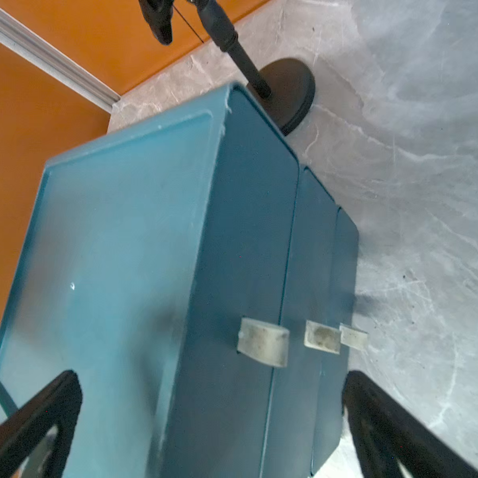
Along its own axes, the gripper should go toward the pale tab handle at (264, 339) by 0.019 metres right and 0.008 metres up.
